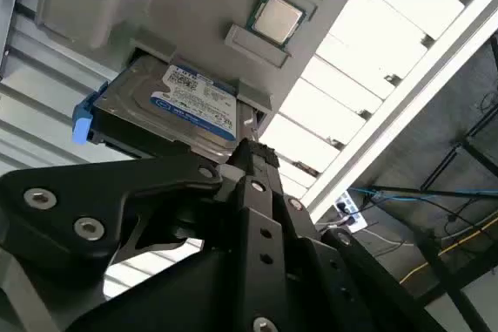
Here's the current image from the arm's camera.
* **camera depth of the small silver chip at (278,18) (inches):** 10.9
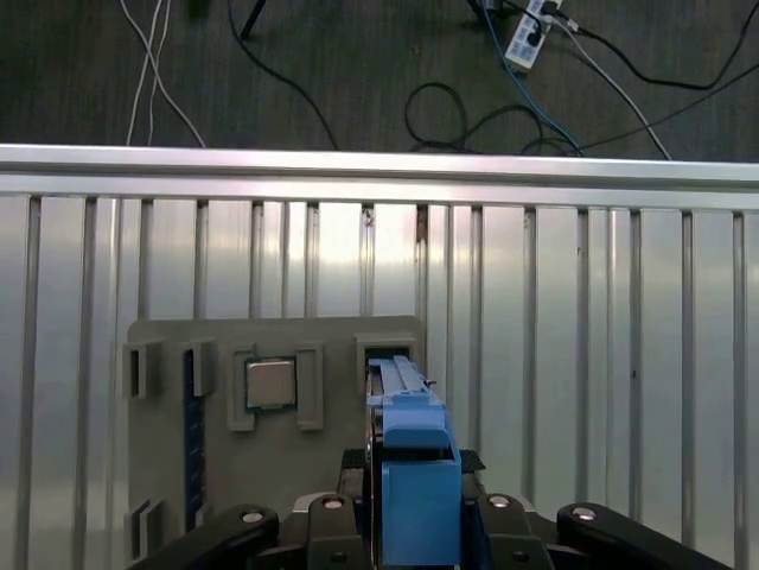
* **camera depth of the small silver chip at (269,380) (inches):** 12.6
